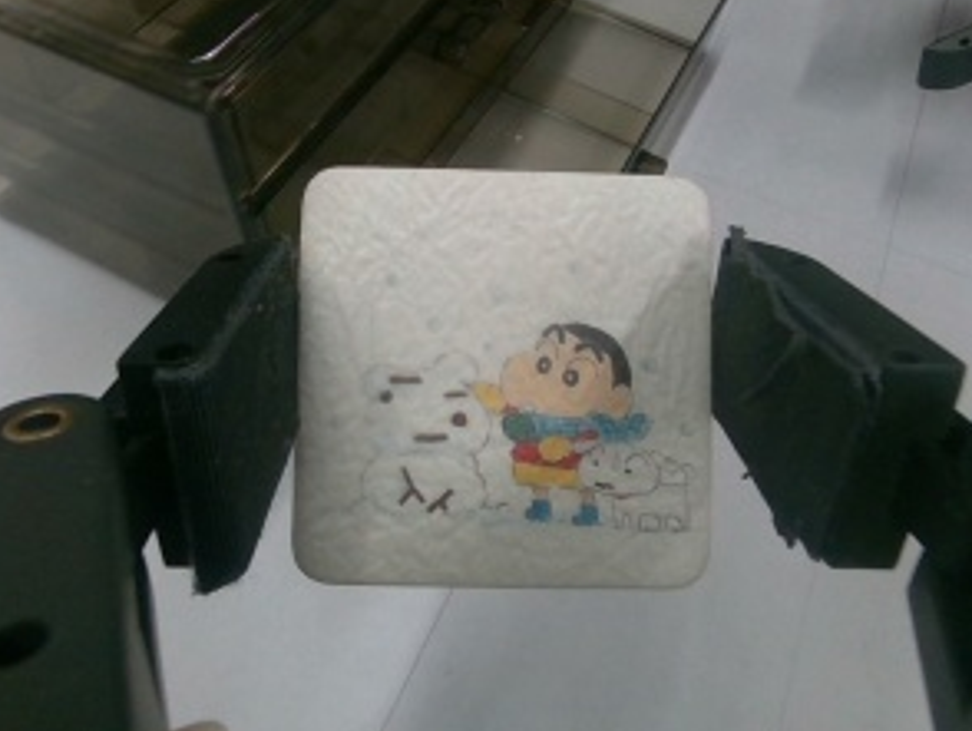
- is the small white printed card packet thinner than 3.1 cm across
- Nope.
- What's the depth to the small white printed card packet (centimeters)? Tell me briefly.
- Looks like 9.0 cm.
